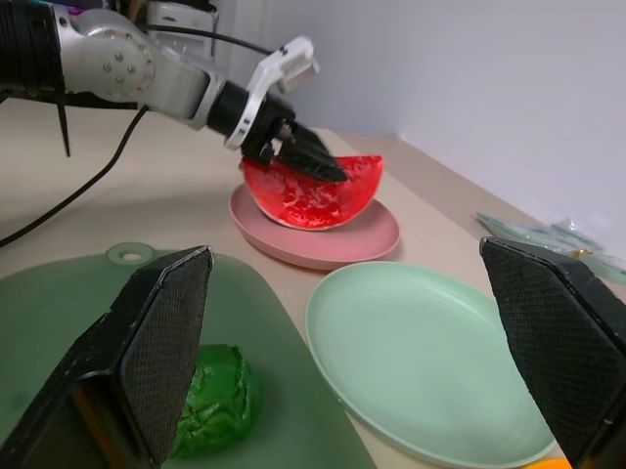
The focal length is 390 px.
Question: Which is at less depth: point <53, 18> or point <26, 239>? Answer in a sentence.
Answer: Of the two, point <53, 18> and point <26, 239>, the one nearest the camera is point <53, 18>.

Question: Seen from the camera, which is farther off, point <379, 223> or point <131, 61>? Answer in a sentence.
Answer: Between point <379, 223> and point <131, 61>, the more distant from the lens is point <379, 223>.

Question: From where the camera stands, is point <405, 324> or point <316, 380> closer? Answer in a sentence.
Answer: In the comparison between point <405, 324> and point <316, 380>, the closer to the camera is point <316, 380>.

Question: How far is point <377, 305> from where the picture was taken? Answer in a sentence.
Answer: Point <377, 305> lies at roughly 343 mm from the camera.

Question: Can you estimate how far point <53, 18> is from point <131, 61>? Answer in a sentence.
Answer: The distance from point <131, 61> to point <53, 18> is 51 mm.

